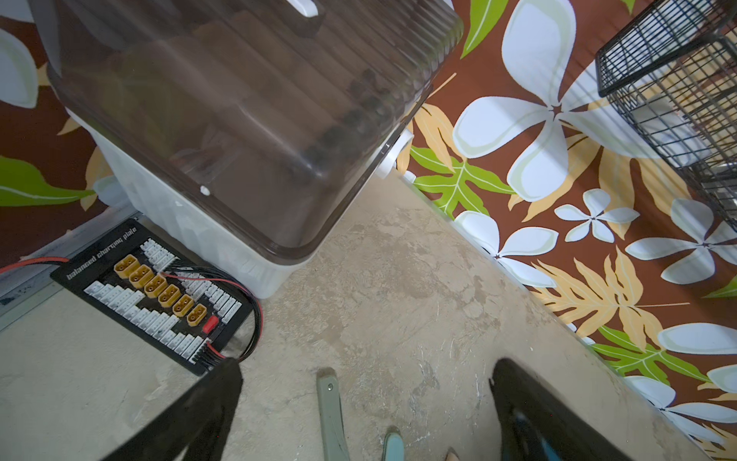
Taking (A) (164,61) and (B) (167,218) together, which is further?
(B) (167,218)

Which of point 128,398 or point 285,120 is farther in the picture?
point 128,398

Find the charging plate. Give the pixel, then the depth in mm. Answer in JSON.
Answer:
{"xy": [152, 295], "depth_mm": 222}

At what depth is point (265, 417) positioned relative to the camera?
0.782ft

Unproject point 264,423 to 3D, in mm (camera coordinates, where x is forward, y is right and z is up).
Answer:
(235, -93, -167)

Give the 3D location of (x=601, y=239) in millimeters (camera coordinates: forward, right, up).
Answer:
(416, 380, -18)

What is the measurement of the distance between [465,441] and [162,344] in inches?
13.60

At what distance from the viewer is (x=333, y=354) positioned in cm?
28.9

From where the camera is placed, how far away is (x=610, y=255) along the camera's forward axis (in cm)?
42.4

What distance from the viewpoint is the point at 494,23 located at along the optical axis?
1.052ft

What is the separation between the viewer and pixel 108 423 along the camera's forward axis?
19.4cm

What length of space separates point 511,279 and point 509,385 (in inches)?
18.97

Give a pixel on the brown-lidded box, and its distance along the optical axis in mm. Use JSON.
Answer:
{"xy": [239, 119], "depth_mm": 111}

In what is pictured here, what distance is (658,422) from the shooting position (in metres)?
0.520

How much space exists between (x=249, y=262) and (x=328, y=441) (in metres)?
0.182

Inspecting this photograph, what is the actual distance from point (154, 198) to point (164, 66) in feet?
0.401

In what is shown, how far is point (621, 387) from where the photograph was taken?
1.683 ft

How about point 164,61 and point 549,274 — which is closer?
point 164,61

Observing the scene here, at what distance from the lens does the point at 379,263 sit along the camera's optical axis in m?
0.371
